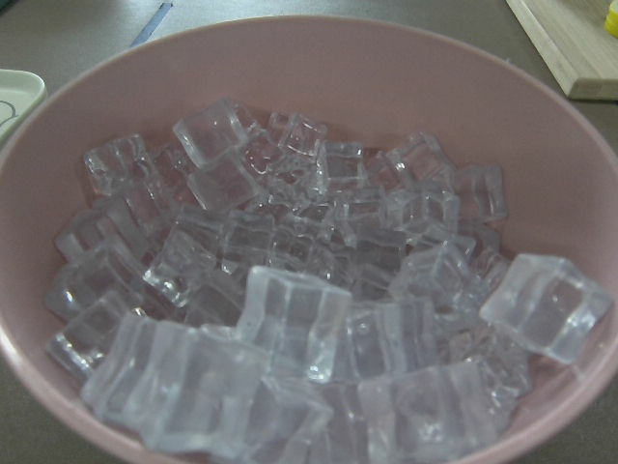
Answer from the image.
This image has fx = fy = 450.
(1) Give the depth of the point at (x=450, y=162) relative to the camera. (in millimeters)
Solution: 204 mm
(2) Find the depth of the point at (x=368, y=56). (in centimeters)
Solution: 21.5 cm
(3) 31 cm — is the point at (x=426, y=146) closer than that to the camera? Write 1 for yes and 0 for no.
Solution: 1
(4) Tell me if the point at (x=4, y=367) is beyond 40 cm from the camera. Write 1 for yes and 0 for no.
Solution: 0
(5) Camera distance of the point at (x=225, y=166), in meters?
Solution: 0.191 m
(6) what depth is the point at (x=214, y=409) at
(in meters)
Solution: 0.098 m
